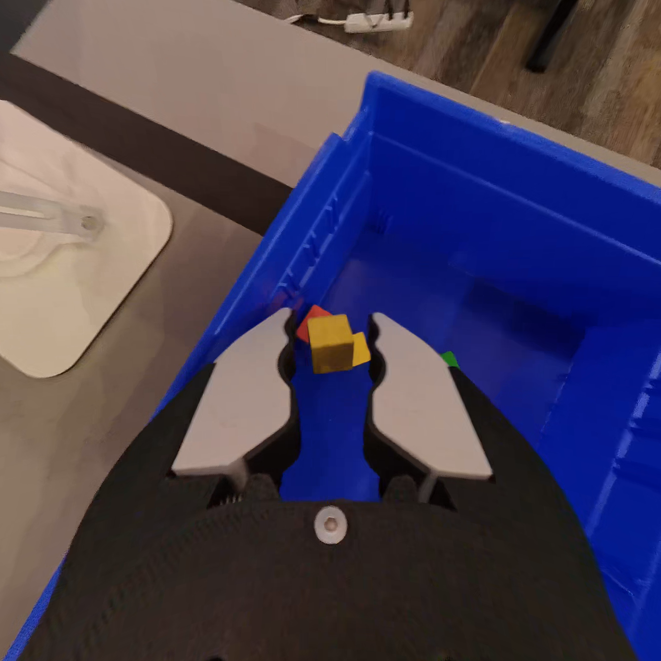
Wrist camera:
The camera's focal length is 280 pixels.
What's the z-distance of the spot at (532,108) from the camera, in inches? 43.9 in
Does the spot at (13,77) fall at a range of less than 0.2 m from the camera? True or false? false
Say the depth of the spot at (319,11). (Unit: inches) 47.4 in
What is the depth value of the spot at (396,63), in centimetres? 116.2 cm
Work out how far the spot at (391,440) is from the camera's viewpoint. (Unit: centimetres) 6.9 cm
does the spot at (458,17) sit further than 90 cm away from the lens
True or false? true
